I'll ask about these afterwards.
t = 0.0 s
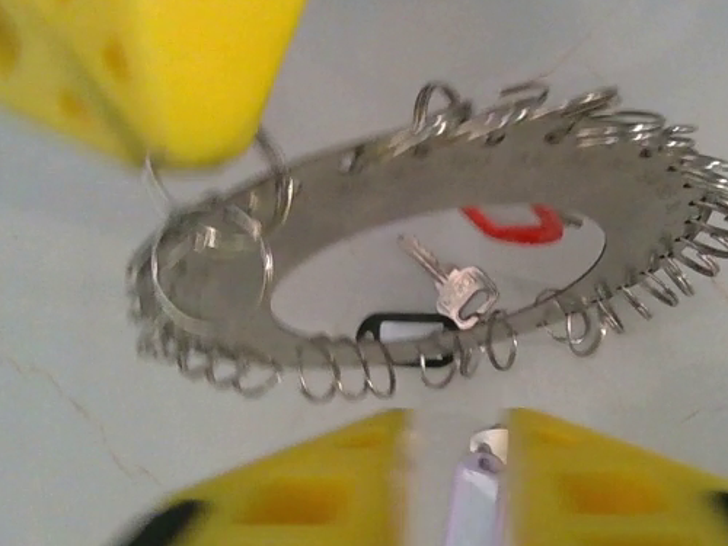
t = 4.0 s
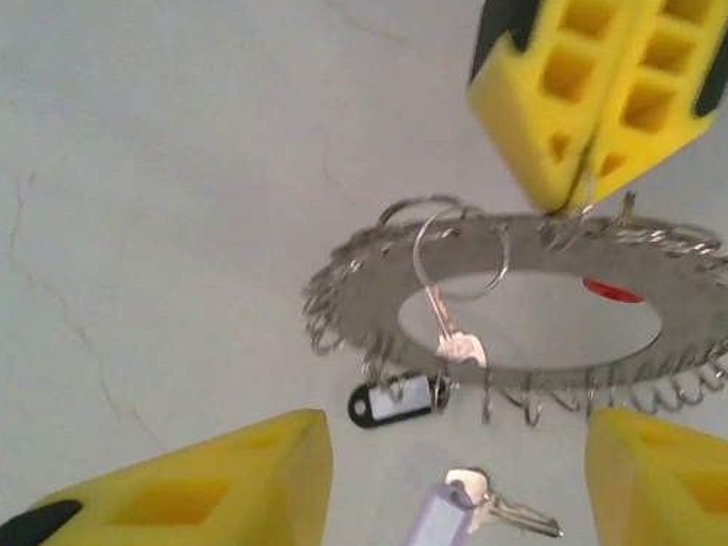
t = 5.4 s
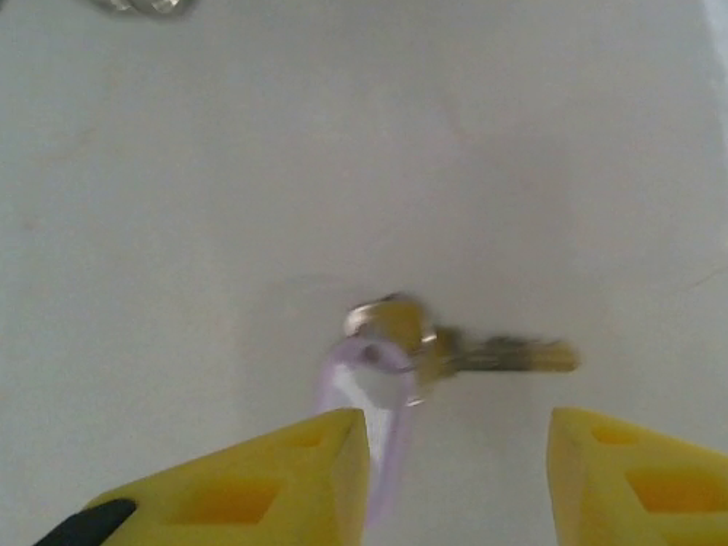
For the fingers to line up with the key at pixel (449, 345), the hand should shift 0.2 cm left.
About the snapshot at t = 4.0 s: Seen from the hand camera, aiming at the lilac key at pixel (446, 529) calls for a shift down.
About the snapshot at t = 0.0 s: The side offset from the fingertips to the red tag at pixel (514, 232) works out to 2.4 cm right.
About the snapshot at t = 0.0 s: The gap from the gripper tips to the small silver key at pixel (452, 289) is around 14.5 cm.
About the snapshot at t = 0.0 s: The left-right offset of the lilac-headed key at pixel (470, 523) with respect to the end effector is 0.6 cm right.
